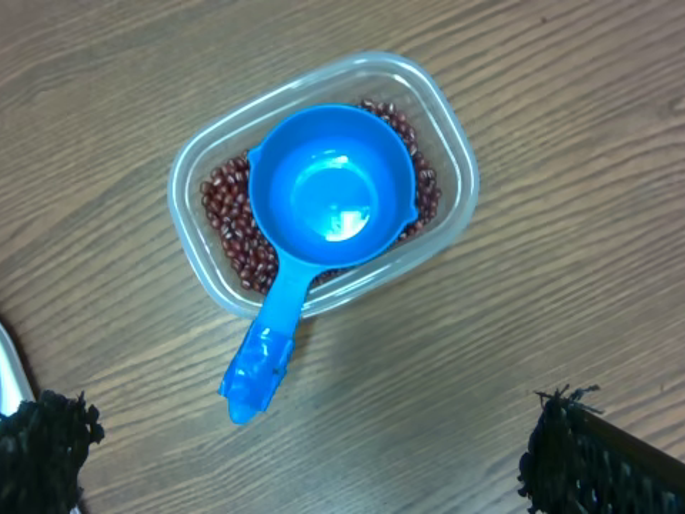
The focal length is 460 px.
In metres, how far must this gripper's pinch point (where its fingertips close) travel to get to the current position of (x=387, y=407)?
0.227

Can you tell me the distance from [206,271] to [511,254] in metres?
0.201

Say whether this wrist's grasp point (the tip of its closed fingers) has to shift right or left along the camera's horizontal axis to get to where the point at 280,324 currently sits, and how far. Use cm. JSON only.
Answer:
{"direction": "left", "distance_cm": 2.6}

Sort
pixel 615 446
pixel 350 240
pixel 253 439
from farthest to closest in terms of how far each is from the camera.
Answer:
1. pixel 253 439
2. pixel 350 240
3. pixel 615 446

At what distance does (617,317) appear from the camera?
0.317 m

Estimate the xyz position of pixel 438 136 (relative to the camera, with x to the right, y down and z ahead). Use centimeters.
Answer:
(5.2, -6.6, 25.6)

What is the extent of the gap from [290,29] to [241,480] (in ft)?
1.019

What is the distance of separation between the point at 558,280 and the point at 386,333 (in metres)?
0.121

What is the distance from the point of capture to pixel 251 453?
1.000 ft

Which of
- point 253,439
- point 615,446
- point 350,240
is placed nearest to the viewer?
point 615,446

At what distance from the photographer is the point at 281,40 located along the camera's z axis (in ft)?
1.054

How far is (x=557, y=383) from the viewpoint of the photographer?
31.3cm

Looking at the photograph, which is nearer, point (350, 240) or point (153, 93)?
point (350, 240)

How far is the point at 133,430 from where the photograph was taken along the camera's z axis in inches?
11.93

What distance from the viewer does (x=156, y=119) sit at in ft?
1.035

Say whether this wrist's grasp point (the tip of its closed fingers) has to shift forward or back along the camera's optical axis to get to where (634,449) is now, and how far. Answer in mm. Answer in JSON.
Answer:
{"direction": "back", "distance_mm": 22}

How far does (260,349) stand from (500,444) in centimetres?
18.3

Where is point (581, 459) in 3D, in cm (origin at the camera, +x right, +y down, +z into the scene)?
(4.1, 3.5, 8.3)

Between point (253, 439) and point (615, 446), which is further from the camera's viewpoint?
point (253, 439)

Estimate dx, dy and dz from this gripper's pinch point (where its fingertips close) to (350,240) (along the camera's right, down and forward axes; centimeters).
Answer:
(1.0, -4.3, 16.2)

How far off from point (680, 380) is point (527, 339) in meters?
0.103

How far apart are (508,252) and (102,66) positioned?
31.2 cm

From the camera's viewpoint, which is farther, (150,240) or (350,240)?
(150,240)

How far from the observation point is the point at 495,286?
316 millimetres

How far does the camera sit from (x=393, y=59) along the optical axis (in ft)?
0.814

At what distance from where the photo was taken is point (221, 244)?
269mm

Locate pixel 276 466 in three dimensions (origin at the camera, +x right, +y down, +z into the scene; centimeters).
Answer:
(-4.4, 13.9, 30.5)
